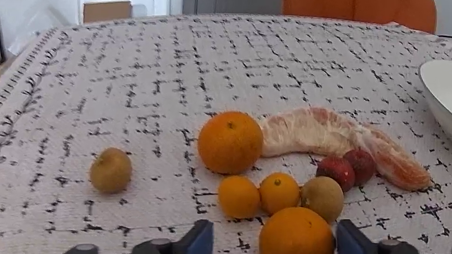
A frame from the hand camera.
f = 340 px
If the camera were pointing due south, would the yellowish fruit at pixel (237, 192) be west or east of the brownish round fruit at pixel (110, 173)?
West.

Relative to the brownish round fruit at pixel (110, 173), is the camera's pointing error a leftward one?
No.

